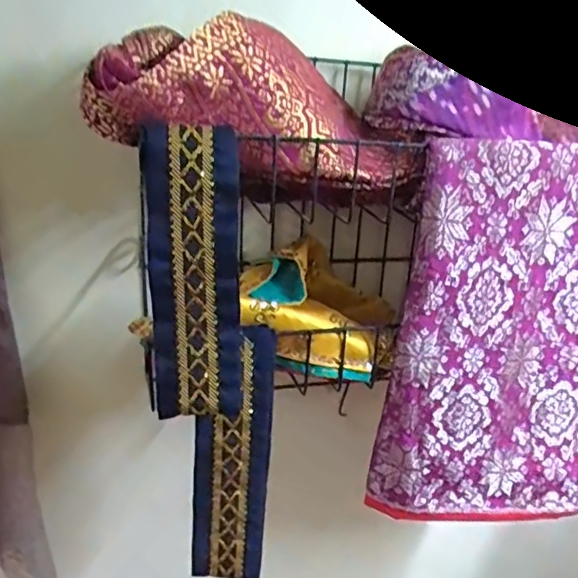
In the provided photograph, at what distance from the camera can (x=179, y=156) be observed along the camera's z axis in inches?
12.14

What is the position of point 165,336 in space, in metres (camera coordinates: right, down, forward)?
(-0.072, 0.028, 0.329)

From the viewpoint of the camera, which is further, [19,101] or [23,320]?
[23,320]

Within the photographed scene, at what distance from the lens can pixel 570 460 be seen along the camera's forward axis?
447 mm

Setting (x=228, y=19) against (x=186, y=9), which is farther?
(x=186, y=9)

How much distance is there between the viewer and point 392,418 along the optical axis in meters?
0.414

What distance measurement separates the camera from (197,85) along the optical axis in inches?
12.53

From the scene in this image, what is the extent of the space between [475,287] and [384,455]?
147mm

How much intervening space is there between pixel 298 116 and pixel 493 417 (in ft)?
0.879

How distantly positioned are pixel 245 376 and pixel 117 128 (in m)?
0.167

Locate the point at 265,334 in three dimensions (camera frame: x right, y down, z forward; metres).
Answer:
(-0.015, 0.030, 0.367)

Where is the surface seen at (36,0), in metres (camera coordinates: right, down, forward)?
(-0.139, -0.159, 0.313)

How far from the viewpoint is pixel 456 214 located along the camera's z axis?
14.59 inches

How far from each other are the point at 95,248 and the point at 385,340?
0.234 m

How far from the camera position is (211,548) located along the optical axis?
1.273 ft

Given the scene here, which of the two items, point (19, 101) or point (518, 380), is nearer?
point (19, 101)

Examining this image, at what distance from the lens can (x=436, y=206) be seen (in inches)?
14.40

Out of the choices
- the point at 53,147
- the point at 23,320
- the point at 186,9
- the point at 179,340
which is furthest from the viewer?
the point at 186,9

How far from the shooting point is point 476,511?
1.463 ft

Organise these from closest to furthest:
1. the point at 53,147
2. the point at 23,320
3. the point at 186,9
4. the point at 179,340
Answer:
the point at 179,340 → the point at 53,147 → the point at 23,320 → the point at 186,9

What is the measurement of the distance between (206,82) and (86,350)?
24.9 centimetres

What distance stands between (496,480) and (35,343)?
0.378 metres

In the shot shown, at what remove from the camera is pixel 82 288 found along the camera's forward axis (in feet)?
1.438
